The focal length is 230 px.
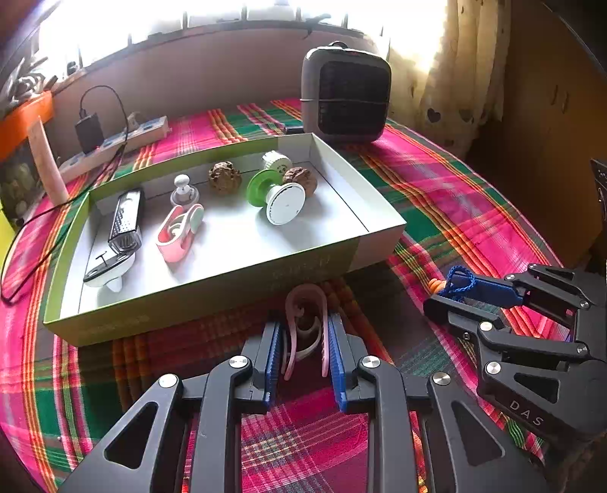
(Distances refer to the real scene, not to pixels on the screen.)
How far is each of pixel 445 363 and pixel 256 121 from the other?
0.406 meters

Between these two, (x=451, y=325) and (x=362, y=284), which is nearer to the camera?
(x=451, y=325)

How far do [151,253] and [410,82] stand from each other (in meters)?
0.793

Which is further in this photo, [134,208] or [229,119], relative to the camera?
[229,119]

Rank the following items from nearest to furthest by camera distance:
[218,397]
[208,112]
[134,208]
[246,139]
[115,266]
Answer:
[218,397] → [115,266] → [134,208] → [246,139] → [208,112]

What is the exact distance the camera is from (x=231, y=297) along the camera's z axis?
11.7 cm

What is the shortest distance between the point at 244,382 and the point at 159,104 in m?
0.595

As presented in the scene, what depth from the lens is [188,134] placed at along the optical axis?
1.001 ft

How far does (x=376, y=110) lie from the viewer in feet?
0.808

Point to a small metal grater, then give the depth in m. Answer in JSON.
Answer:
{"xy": [127, 220], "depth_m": 0.140}

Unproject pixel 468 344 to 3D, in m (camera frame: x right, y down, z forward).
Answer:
(0.111, 0.058, 0.120)

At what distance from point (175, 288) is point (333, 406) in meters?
0.095

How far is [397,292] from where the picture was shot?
144 mm

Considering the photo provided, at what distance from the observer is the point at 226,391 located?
6.2 centimetres

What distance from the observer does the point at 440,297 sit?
0.405 ft

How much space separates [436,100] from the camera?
516 millimetres

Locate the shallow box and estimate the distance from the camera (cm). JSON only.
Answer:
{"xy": [213, 288], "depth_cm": 10.6}

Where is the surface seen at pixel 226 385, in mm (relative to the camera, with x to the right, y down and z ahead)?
(-25, 42, 65)

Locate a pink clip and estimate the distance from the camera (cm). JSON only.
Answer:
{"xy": [306, 322], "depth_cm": 12.5}

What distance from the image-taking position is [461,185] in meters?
0.251
